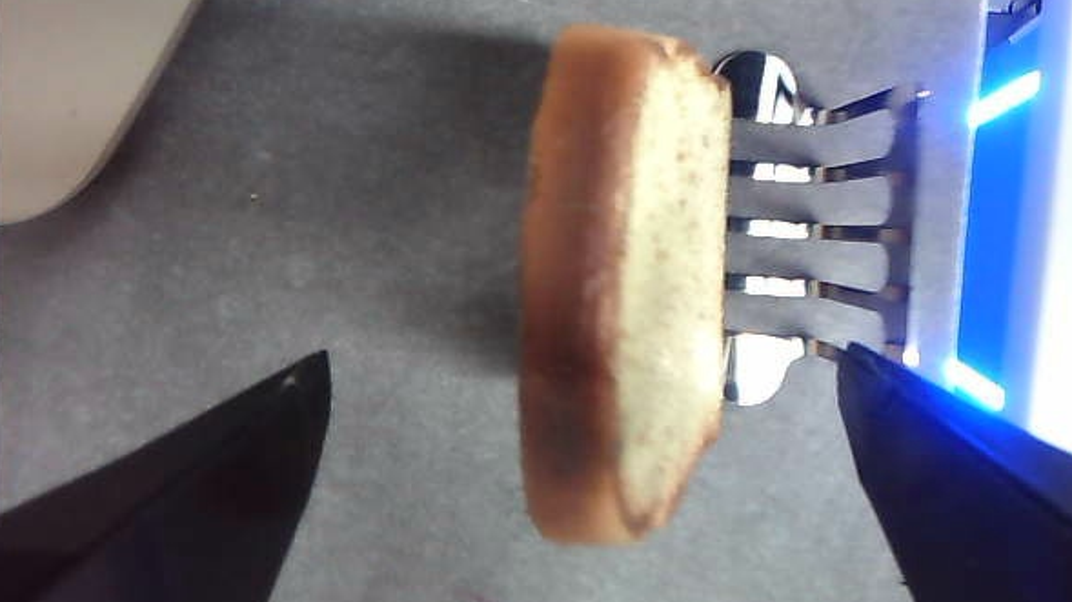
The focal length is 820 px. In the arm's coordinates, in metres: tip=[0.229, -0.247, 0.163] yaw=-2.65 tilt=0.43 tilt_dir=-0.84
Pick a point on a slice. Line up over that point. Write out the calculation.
Slice: pixel (617, 290)
Where the gripper would land: (641, 322)
Error right in the picture ≈ 0.002 m
Error up in the picture ≈ 0.016 m
Picture right, in the arm's axes = (cos(yaw), sin(yaw)) = (cos(-2.65), sin(-2.65)) = (-0.882, -0.472)
Picture up, in the arm's axes = (-sin(yaw), cos(yaw)) = (0.472, -0.882)
Move = error right · picture right + error up · picture up = 0.002 · (-0.882, -0.472) + 0.016 · (0.472, -0.882) = (0.006, -0.015) m
Target = tip + move = (0.229, -0.247) + (0.006, -0.015) = (0.235, -0.262) m
Distance to move = √(0.006² + (-0.015)²) = 0.016 m
Already lined up (within 0.02 m)? 0.016 < 0.02, so yes
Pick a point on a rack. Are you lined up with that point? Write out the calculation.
Rack: pixel (827, 228)
Where the gripper would land: (641, 322)
Error right in the picture ≈ 0.061 m
Error up in the picture ≈ 0.031 m
Picture right, in the arm's axes = (cos(yaw), sin(yaw)) = (cos(-2.65), sin(-2.65)) = (-0.882, -0.472)
Picture up, in the arm's axes = (-sin(yaw), cos(yaw)) = (0.472, -0.882)
Move = error right · picture right + error up · picture up = 0.061 · (-0.882, -0.472) + 0.031 · (0.472, -0.882) = (-0.039, -0.056) m
Target = tip + move = (0.229, -0.247) + (-0.039, -0.056) = (0.190, -0.303) m
Distance to move = √((-0.039)² + (-0.056)²) = 0.068 m
Lined up (within 0.02 m)? 0.068 ≥ 0.02, so no
